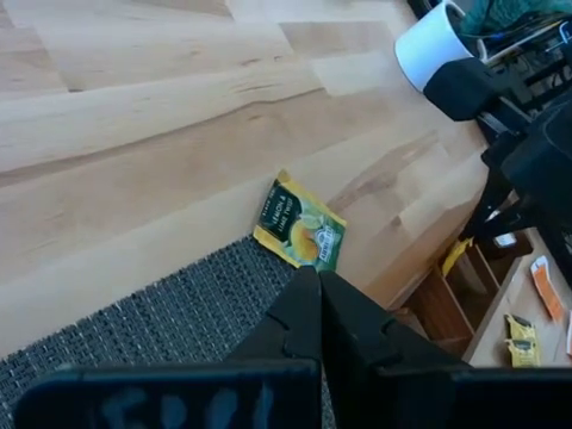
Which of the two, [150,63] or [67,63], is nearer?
[67,63]

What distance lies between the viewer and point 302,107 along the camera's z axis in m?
0.36

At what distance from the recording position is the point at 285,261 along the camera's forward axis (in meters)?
0.28

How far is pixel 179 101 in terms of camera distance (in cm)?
27.8

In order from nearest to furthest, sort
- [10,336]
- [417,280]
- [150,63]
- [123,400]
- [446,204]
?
[123,400]
[10,336]
[150,63]
[417,280]
[446,204]

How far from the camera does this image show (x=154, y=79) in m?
0.27

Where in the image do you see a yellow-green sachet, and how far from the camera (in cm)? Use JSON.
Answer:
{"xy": [299, 230], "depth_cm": 29.5}

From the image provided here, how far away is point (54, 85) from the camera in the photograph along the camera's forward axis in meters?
0.23

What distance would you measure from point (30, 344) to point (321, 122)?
0.28 meters

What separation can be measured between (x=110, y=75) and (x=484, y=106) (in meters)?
0.24

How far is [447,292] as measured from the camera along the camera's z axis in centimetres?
31.2

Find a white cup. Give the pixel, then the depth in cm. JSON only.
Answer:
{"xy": [434, 44], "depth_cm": 48.0}

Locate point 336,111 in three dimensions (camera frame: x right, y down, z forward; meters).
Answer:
(0.051, -0.103, 0.388)

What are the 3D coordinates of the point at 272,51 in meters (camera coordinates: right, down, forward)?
(-0.013, -0.152, 0.361)

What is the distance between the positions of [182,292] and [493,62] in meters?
0.48

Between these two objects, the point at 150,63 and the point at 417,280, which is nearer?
the point at 150,63

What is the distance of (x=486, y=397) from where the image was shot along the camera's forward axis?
0.04 meters

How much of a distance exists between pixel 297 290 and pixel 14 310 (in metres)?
0.16

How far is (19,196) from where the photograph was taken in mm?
197
